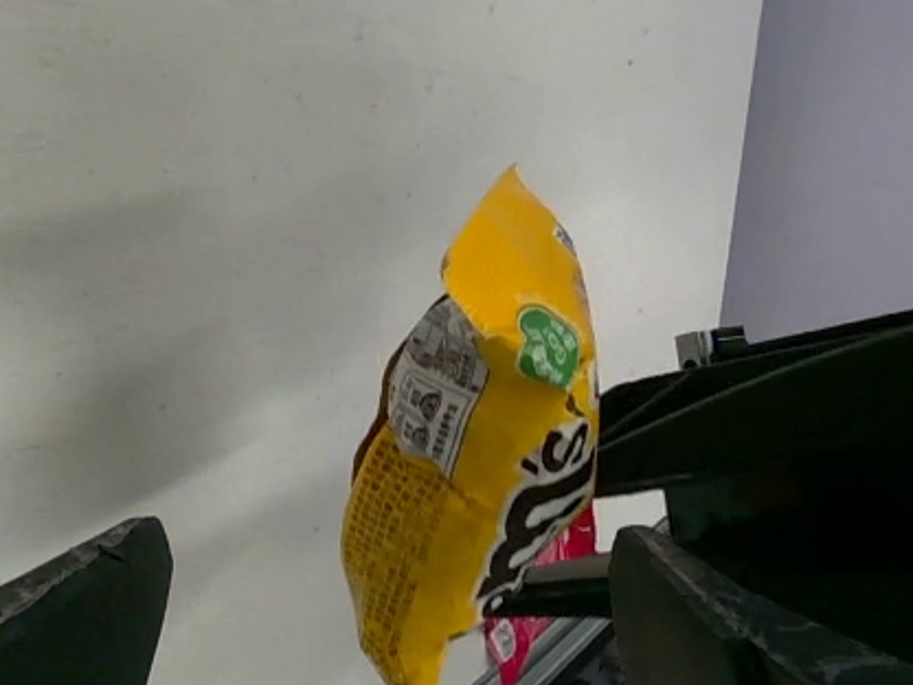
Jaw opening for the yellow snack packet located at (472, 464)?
Probably around 4.4 cm.
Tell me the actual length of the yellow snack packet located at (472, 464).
9.4 cm or so.
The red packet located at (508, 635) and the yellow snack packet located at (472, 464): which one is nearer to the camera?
That's the yellow snack packet.
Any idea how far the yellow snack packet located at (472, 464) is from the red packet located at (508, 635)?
Somewhere around 31.9 cm.
